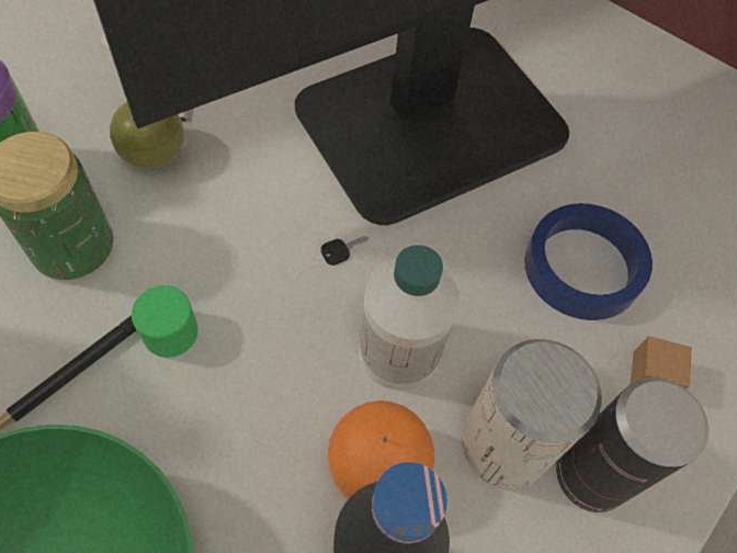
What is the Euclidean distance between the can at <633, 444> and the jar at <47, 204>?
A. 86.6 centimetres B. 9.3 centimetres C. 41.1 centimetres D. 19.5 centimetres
C
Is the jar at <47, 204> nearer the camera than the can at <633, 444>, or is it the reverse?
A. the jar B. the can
B
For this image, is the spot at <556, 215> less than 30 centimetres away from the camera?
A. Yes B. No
B
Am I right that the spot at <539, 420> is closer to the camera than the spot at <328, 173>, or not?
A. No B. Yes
B
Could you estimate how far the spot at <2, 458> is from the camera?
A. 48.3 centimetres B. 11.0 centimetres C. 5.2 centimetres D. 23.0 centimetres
A
